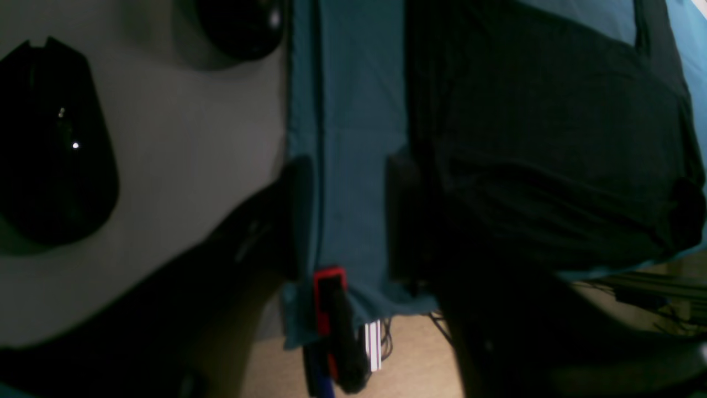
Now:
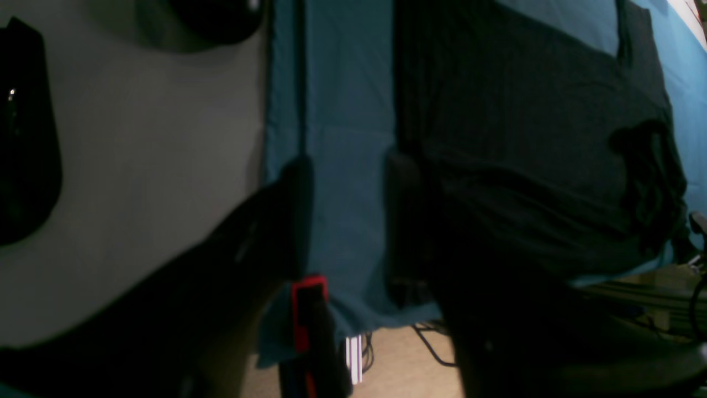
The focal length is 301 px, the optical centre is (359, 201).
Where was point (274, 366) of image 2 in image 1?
[298, 348]
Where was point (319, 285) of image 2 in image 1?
[338, 276]
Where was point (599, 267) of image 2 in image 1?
[614, 258]
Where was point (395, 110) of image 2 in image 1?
[407, 111]
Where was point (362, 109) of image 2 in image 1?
[375, 112]
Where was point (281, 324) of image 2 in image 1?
[305, 310]
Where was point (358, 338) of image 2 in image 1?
[376, 327]
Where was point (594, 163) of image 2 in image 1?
[610, 154]
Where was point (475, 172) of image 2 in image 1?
[486, 168]
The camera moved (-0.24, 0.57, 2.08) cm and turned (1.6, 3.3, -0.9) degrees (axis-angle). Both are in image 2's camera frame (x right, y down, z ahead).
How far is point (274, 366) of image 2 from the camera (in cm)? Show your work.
Match in image 1: (298, 348)
Lens distortion: small
With the camera's turn undone = (298, 348) rotated by (-1.6, -3.3, 0.9) degrees = (276, 360)
Parallax in y = 360 − 366 = -6 px, too small to triangulate
Depth ≈ 23.0 cm
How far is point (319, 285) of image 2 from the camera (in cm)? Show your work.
Match in image 1: (338, 276)
Lens distortion: small
With the camera's turn undone = (338, 276) rotated by (-1.6, -3.3, 0.9) degrees = (319, 285)
Parallax in x = 319 − 319 = 0 px, too small to triangulate
Depth ≈ 22.8 cm
